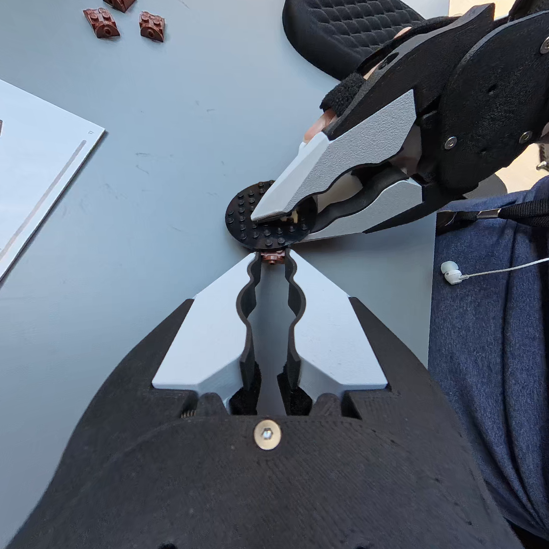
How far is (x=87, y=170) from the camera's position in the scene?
0.148 m

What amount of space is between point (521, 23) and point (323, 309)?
0.445 feet

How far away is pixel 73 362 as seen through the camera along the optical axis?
0.127 m

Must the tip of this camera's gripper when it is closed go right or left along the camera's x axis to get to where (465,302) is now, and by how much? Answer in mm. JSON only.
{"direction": "right", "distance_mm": 163}

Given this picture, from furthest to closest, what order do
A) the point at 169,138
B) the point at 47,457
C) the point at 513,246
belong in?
the point at 513,246 → the point at 169,138 → the point at 47,457

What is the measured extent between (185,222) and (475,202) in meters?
0.301

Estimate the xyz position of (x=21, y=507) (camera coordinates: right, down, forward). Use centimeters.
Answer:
(-12.2, 11.3, 11.1)

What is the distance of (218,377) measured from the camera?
0.218ft

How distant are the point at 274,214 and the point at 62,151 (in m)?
0.140

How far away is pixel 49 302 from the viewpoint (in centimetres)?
12.9

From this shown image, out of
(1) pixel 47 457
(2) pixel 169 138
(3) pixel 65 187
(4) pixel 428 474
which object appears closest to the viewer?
(4) pixel 428 474

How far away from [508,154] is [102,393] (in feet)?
0.700

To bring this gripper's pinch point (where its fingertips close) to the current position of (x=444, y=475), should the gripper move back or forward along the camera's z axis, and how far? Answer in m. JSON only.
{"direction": "back", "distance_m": 0.106}

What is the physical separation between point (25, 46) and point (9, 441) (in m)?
0.237

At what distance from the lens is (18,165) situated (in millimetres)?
137

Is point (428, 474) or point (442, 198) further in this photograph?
point (442, 198)

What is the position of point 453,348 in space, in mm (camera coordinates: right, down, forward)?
(151, 62, 193)

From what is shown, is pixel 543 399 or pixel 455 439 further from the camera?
pixel 543 399

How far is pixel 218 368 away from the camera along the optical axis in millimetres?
68

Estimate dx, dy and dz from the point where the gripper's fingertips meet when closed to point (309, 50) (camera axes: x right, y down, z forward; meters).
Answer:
(0.033, -0.195, 0.062)

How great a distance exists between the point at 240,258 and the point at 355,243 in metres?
0.100

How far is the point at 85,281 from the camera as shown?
13.6 centimetres

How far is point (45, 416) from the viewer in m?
0.120

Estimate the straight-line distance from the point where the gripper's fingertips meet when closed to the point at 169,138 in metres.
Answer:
0.115

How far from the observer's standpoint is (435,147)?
12.4cm

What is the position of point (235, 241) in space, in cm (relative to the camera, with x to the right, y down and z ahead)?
(-2.9, -2.4, 16.8)

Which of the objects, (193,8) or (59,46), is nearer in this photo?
(59,46)
